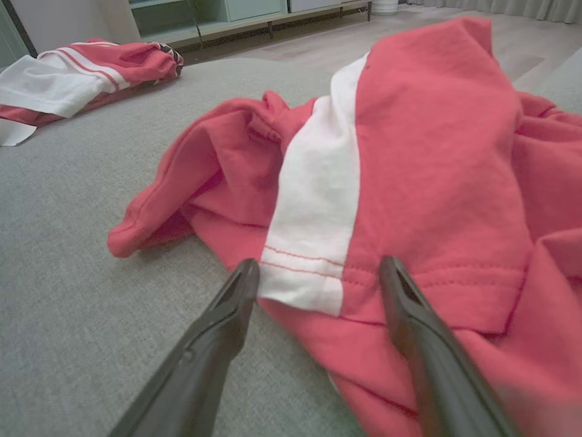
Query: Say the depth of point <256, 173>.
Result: 0.13 meters
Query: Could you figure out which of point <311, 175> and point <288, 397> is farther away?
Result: Point <311, 175>
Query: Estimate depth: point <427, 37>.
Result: 0.14 meters
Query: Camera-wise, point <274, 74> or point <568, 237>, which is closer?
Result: Point <568, 237>
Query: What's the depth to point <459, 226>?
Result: 0.09 meters
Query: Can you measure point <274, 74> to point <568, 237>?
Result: 0.35 meters
